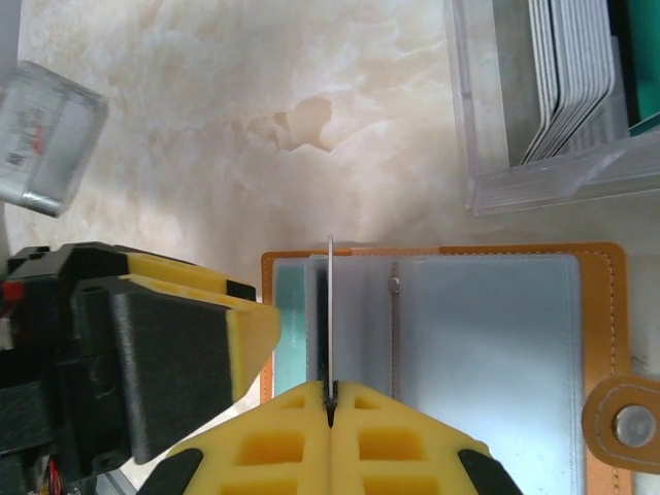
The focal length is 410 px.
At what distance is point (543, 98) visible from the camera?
0.283 ft

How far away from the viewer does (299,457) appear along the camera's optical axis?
0.068 meters

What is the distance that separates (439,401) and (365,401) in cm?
7.8

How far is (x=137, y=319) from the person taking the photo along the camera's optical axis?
0.124 m

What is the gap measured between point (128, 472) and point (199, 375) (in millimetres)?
248

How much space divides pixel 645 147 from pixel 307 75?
159mm

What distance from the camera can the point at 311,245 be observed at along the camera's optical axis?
0.661 feet

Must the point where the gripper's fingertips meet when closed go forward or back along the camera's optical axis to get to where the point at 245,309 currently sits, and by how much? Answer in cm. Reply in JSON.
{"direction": "forward", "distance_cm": 5.5}

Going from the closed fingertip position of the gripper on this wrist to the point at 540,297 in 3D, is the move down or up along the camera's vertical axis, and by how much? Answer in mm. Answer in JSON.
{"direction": "up", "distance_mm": 20}

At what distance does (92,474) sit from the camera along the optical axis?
130 millimetres

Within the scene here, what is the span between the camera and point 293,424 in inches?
2.82

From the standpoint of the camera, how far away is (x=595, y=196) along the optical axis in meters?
0.128

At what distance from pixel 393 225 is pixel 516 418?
8.5 cm

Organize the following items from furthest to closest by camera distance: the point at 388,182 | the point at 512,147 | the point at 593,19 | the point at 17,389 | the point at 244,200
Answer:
the point at 244,200 → the point at 388,182 → the point at 512,147 → the point at 17,389 → the point at 593,19

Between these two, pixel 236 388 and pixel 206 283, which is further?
pixel 206 283

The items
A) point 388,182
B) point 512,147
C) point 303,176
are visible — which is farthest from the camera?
point 303,176

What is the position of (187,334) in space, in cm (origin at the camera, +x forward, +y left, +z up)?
(13.3, 4.7, -2.7)

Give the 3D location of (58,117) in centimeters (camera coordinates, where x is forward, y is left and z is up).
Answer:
(12.5, 8.4, 4.2)

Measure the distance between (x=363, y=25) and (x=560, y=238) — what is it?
127 mm

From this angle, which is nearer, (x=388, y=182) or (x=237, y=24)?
(x=388, y=182)

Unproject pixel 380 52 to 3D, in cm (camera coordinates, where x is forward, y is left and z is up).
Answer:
(17.8, -2.2, 8.8)

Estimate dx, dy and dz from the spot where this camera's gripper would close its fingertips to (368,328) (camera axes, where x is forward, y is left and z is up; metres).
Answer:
(0.055, -0.013, 0.007)

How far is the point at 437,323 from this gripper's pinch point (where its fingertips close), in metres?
0.071

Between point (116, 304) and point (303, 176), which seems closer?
point (116, 304)

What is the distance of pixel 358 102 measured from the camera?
0.185 m

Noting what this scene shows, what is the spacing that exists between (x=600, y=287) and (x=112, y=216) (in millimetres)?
342

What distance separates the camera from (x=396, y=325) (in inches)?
6.21
